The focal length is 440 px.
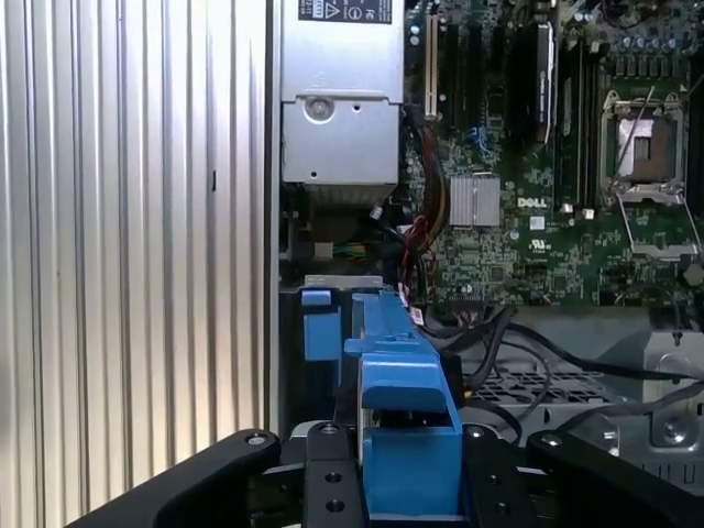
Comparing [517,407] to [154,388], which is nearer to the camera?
[517,407]

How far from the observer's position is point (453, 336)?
15.06 inches

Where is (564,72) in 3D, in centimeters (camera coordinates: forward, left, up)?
(36.8, -18.2, 16.9)

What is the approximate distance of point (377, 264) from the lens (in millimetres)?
330

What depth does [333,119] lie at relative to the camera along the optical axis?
23.4 centimetres

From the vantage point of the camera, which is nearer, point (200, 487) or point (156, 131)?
point (200, 487)

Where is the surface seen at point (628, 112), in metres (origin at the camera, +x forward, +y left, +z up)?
(0.385, -0.248, 0.141)

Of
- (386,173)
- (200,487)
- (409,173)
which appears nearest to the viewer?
(200,487)

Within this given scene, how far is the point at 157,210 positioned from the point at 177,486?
0.339 metres

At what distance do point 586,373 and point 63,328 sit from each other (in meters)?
0.462

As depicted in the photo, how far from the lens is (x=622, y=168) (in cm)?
38.8

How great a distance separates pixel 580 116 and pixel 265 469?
38.4 centimetres

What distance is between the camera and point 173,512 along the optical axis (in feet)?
0.275

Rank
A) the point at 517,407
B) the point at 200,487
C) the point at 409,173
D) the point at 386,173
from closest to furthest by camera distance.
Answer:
the point at 200,487 < the point at 386,173 < the point at 517,407 < the point at 409,173

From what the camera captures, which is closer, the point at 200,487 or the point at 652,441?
the point at 200,487

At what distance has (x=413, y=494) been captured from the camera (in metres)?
0.100

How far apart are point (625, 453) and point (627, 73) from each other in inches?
12.50

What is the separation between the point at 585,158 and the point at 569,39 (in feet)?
0.343

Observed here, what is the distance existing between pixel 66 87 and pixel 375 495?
43.2 cm

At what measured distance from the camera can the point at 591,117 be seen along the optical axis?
376 millimetres

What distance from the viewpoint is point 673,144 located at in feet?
1.279

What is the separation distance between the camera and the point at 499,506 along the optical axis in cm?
8.4

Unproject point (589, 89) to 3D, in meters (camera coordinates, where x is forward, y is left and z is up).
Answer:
(0.374, -0.206, 0.156)
